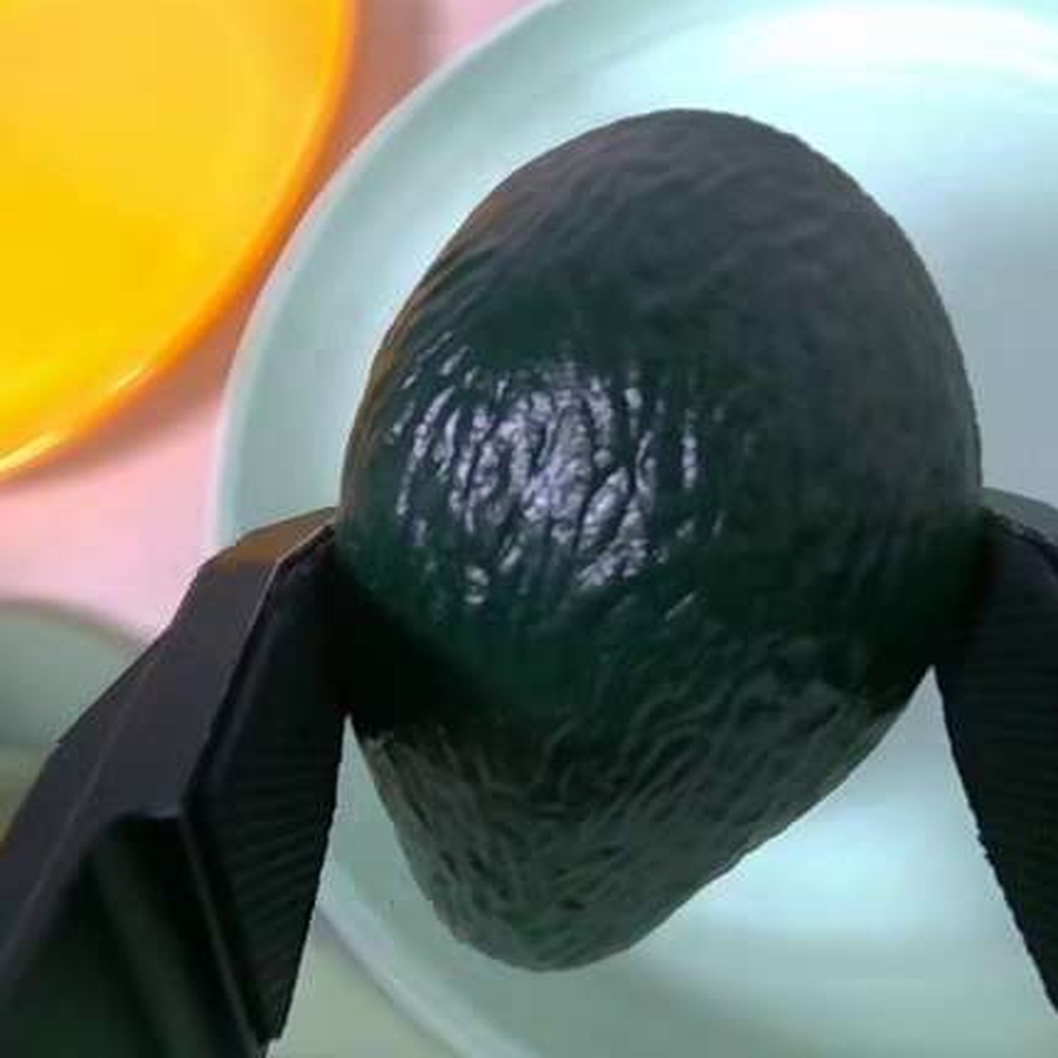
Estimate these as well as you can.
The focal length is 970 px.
What's the avocado at <658, 510>'s width? Answer: Roughly 7 cm
